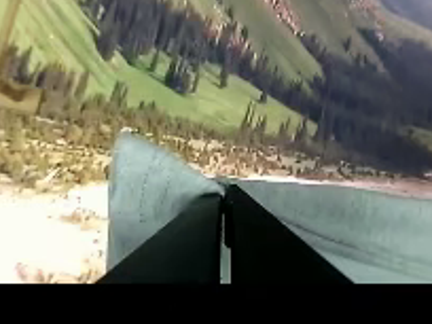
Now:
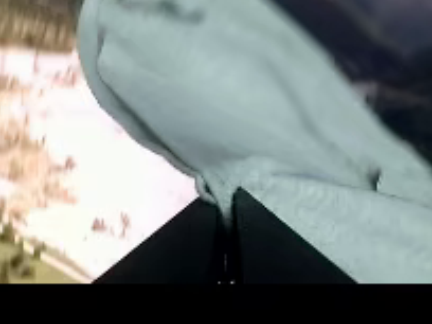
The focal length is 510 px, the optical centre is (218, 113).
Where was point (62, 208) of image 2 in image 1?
out of view
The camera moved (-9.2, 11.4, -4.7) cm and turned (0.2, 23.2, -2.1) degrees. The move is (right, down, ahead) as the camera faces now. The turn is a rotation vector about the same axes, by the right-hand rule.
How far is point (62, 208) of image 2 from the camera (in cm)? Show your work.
Match in image 1: out of view, so can't triangulate
Depth ≈ 41.3 cm
